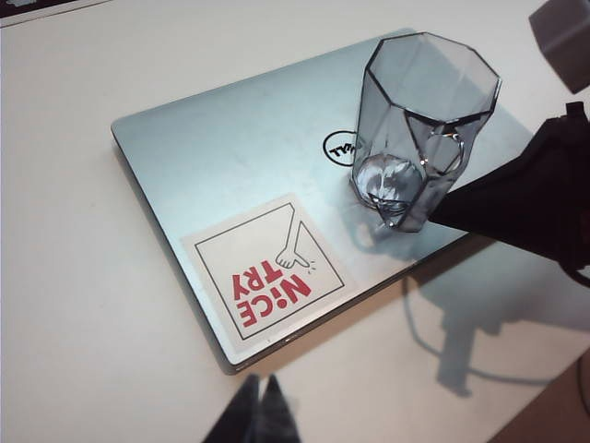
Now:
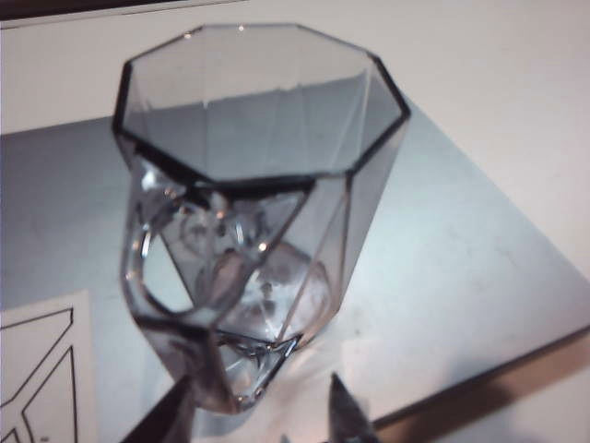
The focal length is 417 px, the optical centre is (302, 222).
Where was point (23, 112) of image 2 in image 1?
[158, 79]
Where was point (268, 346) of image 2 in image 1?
[402, 207]
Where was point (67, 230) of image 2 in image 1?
[260, 160]
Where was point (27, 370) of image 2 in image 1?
[285, 234]
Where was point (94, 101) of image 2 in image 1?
[205, 66]
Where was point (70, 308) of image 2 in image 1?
[289, 203]
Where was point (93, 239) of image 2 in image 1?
[278, 164]
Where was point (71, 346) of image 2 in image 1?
[300, 221]
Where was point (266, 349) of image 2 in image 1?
[400, 210]
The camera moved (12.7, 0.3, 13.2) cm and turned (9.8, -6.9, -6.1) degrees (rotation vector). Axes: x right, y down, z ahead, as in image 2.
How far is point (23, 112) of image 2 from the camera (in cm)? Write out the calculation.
Same point in image 1: (158, 79)
Lens distortion: small
Corrected for the turn = (158, 79) rotated by (-9.8, 6.9, 6.1) degrees = (228, 147)
Parallax in x = 228 - 23 = 205 px
Pixels from centre = 228 - 302 = -74 px
Depth = (focal length × move right - pixels from centre × move ahead) / parallax = (417 × 12.7 - (-74) × 13.2) / 205 = (5295.9 - (-976.8)) / 205 = 6272.7 / 205 = 30.6 cm
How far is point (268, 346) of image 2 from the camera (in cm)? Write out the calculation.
Same point in image 1: (402, 207)
Lens distortion: small
Corrected for the turn = (402, 207) rotated by (-9.8, 6.9, 6.1) degrees = (456, 293)
Parallax in x = 456 - 268 = 188 px
Pixels from centre = 456 - 302 = 154 px
Depth = (focal length × move right - pixels from centre × move ahead) / parallax = (417 × 12.7 - 154 × 13.2) / 188 = (5295.9 - 2032.8) / 188 = 3263.1 / 188 = 17.4 cm
